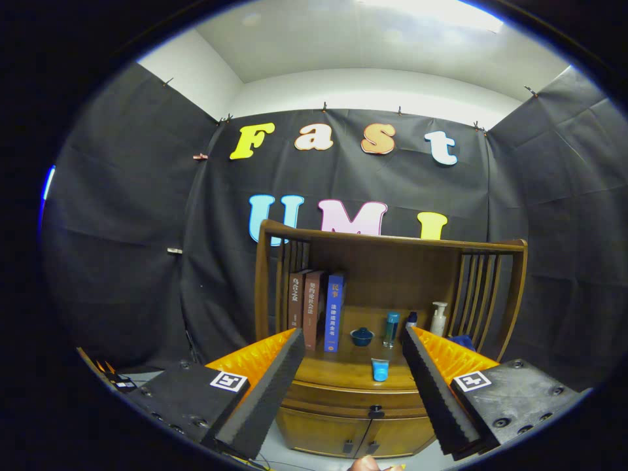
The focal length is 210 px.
Tell me the distance between the camera and the small blue cup @ (380, 369). Measure in millimetres. Answer: The small blue cup @ (380, 369) sits 394 mm from the camera.
Calculate the distance from the dark bowl @ (362, 337) to the white pump bottle @ (438, 318). Measure in millimetres. Answer: The 3D distance between the dark bowl @ (362, 337) and the white pump bottle @ (438, 318) comes to 246 mm.
depth from camera for the drawer @ (350, 400)
Measure in millimetres. Answer: Looking through the camera, the drawer @ (350, 400) is about 326 mm away.
Is it the case that the bench @ (344, 374) lies farther from the camera than the white pump bottle @ (438, 318)? (yes/no) Answer: No.
please estimate depth for the teal bottle @ (392, 329)
Measure in millimetres. Answer: Along the camera's viewing axis, the teal bottle @ (392, 329) is 560 mm out.
How much distance separates the camera from the dark bowl @ (362, 337) (millimetres)? Answer: The dark bowl @ (362, 337) sits 568 mm from the camera.
Compute the depth of the point at (287, 190) in camera coordinates. Measure in millimetres. Answer: The camera is separated from the point at (287, 190) by 1202 mm.
Pick the farther one: the point at (492, 183) or the point at (515, 307). Answer: Of the pair the point at (492, 183) and the point at (515, 307), the one farther out is the point at (492, 183).
